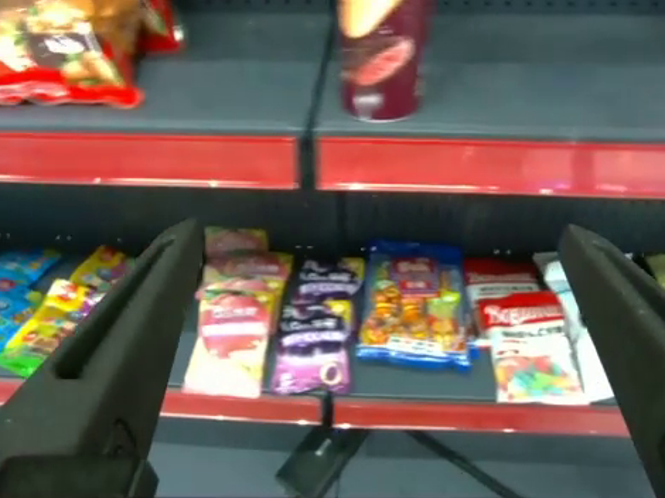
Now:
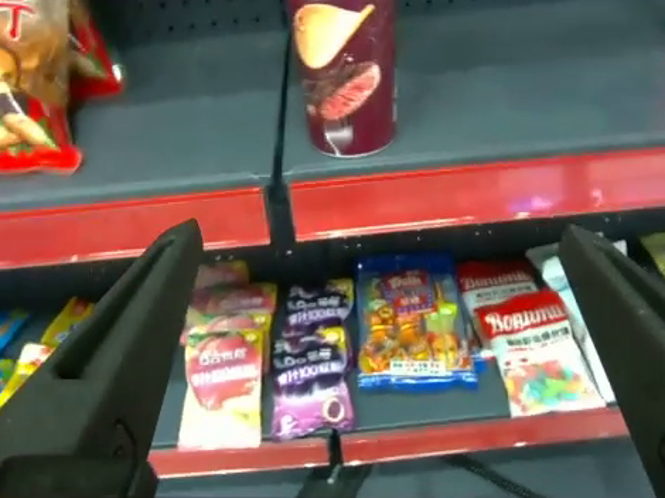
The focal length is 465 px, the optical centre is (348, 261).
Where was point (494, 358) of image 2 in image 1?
[488, 347]
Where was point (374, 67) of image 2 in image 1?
[405, 42]
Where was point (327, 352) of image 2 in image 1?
[332, 322]
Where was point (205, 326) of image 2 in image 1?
[222, 284]
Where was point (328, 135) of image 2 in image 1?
[358, 99]
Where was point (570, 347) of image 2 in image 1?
[563, 345]
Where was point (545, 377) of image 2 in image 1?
[534, 370]
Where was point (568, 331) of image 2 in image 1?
[562, 330]
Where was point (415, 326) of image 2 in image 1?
[417, 308]
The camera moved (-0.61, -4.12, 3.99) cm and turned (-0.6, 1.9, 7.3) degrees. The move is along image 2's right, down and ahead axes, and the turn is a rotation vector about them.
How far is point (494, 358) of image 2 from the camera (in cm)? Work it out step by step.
Match in image 1: (488, 347)
Lens distortion: small
Corrected for the turn = (488, 347) rotated by (0.6, -1.9, -7.3) degrees = (480, 324)
Shift in y = 324 - 358 = -34 px
Pixels from centre = 324 - 261 = 63 px
Depth = (focal length * move down - pixels from centre * move ahead) / shift = (465 * (-4.12) - 63 * 3.99) / (-34) = (-1915.8 - 251.37) / (-34) = -2167.17 / (-34) = 63.7 cm
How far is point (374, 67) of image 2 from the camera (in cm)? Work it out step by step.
Match in image 1: (405, 42)
Lens distortion: small
Corrected for the turn = (405, 42) rotated by (0.6, -1.9, -7.3) degrees = (361, 32)
Shift in y = 32 - 67 = -35 px
Pixels from centre = 32 - 261 = -229 px
Depth = (focal length * move down - pixels from centre * move ahead) / shift = (465 * (-4.12) - (-229) * 3.99) / (-35) = (-1915.8 - (-913.71)) / (-35) = -1002.09 / (-35) = 28.6 cm
